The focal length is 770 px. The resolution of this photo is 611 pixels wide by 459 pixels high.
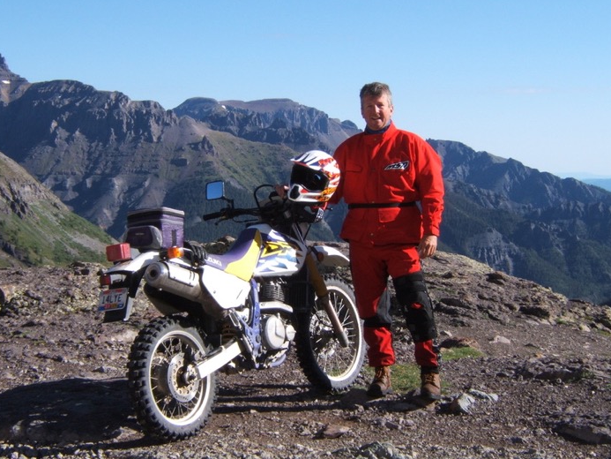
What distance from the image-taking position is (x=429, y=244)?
6900 mm

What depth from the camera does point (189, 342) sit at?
234 inches

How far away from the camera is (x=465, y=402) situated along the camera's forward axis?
6.76m

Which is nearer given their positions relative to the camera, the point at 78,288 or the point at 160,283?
the point at 160,283

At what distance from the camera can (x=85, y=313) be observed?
36.5 feet

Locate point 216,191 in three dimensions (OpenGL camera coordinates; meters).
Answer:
(-0.78, 0.33, -6.74)

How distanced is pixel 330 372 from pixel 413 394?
0.97 metres

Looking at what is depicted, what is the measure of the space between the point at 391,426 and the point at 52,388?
10.6ft

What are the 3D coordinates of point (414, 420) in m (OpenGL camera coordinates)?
(0.92, -1.61, -6.50)

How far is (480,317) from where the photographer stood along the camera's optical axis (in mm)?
12619

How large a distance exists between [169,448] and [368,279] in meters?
2.57

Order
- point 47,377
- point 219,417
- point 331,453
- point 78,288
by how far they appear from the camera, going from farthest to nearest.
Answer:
point 78,288 → point 47,377 → point 219,417 → point 331,453

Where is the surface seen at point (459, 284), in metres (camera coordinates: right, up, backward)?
(2.87, -1.03, -14.40)

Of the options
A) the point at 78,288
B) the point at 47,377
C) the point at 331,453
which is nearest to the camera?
the point at 331,453

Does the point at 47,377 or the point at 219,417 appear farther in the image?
the point at 47,377

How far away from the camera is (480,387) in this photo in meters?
7.61

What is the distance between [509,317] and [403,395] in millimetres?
6281

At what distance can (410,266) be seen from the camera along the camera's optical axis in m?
7.05

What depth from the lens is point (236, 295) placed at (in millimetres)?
6282

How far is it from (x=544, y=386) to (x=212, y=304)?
136 inches

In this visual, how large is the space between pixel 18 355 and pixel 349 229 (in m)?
4.09

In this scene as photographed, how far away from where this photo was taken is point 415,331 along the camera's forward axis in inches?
279

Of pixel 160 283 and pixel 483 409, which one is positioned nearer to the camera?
pixel 160 283
